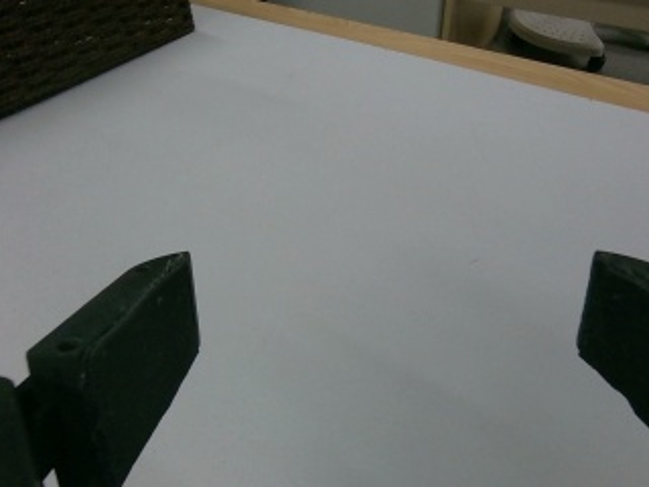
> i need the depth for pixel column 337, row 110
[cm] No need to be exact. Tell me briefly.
Its depth is about 37 centimeters.
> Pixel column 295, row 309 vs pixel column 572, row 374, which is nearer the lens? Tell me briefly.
Pixel column 572, row 374.
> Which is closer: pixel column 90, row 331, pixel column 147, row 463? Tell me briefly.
Pixel column 90, row 331 sits closer.
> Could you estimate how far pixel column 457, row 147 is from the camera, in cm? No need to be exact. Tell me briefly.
32 centimeters, roughly.
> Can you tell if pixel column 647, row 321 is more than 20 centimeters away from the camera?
nope
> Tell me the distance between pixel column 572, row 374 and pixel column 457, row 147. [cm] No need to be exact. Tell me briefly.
Around 18 centimeters, point to point.
